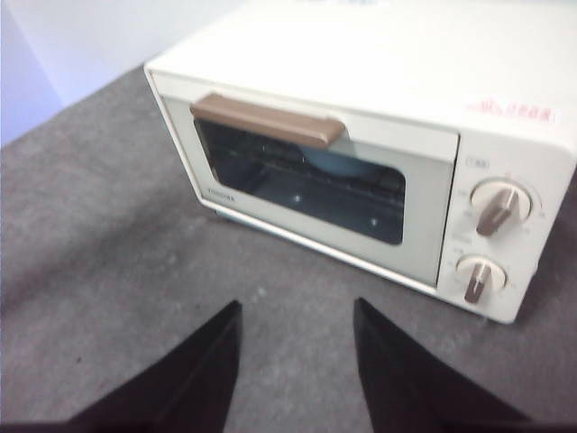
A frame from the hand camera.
If I put my fingers on the right side of the cream-white toaster oven at (393, 135), from the camera's view, are they between the cream-white toaster oven at (393, 135) and the handle at (303, 130)?
Answer:
no
Which way, right or left in the image, would the handle at (303, 130) be shoved if the cream-white toaster oven at (393, 135) were pushed straight into it?
Answer:
left
